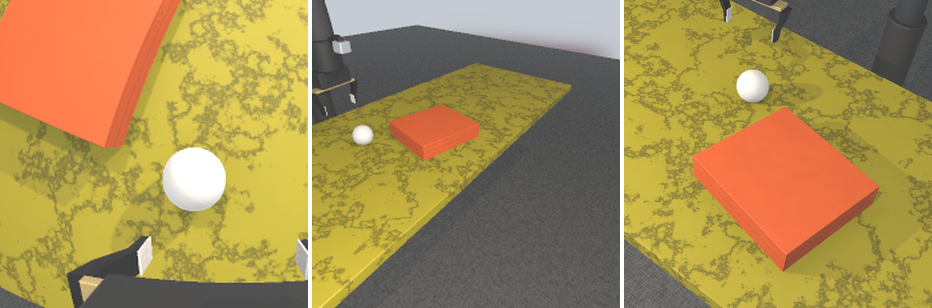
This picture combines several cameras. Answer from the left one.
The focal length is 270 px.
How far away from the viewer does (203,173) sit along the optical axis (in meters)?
0.211

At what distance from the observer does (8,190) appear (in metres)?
0.338

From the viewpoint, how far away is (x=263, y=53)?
0.795 feet

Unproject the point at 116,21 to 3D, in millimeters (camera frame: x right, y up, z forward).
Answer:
(-42, 122, 236)

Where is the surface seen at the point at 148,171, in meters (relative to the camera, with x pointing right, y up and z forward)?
(-0.006, -0.018, 0.280)

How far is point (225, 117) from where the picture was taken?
0.839ft

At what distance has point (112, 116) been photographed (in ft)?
0.783

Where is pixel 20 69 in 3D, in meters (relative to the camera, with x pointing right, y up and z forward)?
(-0.153, 0.089, 0.269)

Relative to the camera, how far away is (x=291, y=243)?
0.242 meters

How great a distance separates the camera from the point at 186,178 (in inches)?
8.35

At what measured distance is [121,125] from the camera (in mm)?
263

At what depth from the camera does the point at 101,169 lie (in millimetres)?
295
